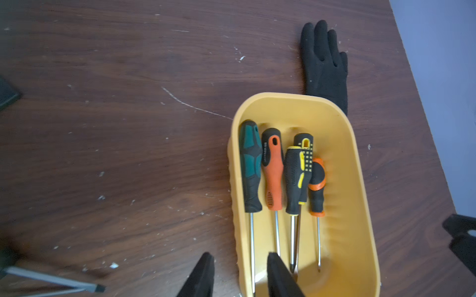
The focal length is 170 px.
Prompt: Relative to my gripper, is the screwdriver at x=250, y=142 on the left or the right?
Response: Right

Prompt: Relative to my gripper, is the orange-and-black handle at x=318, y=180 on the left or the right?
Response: Right

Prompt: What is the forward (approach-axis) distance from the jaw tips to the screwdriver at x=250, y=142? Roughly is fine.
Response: 0.13 m

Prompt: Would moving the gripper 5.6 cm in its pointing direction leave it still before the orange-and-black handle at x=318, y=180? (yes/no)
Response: Yes

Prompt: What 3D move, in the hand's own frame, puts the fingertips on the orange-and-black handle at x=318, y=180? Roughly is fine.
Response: 0.11 m to the right, 0.04 m down and 0.14 m forward

